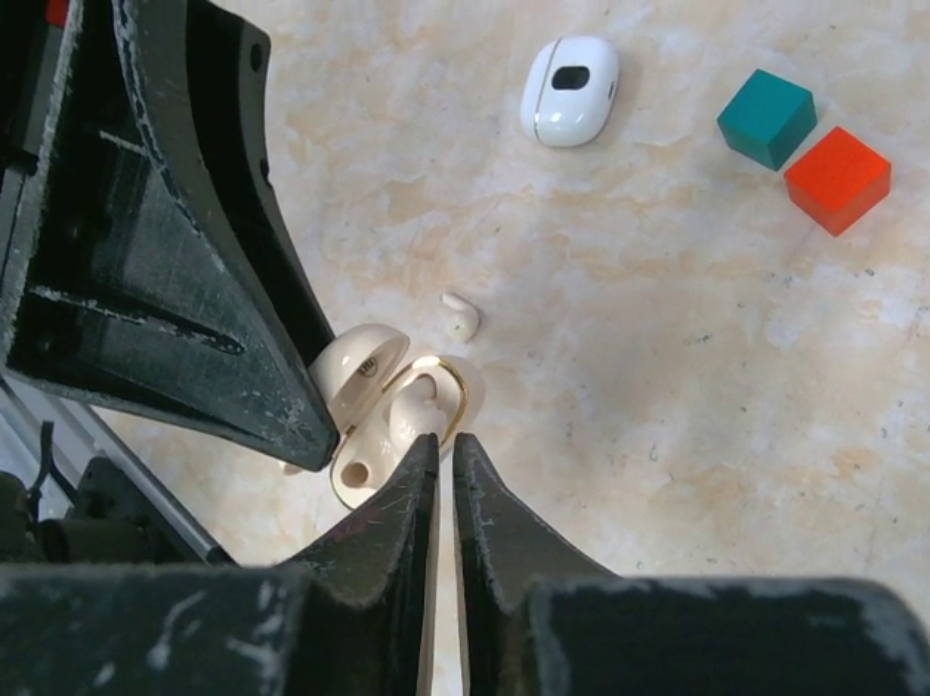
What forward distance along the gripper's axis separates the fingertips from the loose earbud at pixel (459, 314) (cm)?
15.1
